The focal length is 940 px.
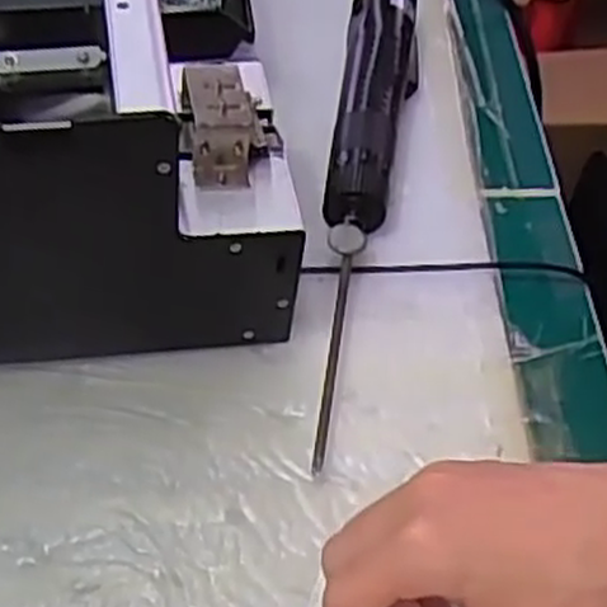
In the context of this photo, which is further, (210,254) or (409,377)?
(409,377)

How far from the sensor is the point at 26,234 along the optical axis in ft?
1.253

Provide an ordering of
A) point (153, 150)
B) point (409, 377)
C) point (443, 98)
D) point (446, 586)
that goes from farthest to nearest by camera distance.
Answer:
point (443, 98) > point (409, 377) > point (153, 150) > point (446, 586)

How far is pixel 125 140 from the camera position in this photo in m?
0.356

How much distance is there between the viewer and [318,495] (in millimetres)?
412

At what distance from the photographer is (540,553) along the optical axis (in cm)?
30.9

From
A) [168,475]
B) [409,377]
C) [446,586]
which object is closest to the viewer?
[446,586]

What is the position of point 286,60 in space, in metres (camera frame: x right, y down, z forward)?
(-0.013, -0.156, 0.633)

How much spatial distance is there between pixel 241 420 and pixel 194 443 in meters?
0.026

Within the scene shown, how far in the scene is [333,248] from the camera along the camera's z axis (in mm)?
488

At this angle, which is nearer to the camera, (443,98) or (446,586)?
(446,586)

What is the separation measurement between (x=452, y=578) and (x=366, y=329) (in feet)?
0.598

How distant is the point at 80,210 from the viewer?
1.242 ft

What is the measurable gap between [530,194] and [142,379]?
25.2 cm

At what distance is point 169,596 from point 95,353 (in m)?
0.128

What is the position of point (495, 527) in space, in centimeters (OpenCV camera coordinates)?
(6.3, 7.4, 31.3)

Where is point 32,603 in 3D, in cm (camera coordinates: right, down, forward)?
(-11.0, 12.2, 36.6)

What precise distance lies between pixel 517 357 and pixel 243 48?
236mm

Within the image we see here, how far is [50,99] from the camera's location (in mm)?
441

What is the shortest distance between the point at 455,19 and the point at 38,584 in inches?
18.48

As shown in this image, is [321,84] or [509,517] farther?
[321,84]

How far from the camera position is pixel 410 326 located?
0.477 metres

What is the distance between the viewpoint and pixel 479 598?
30.8 cm
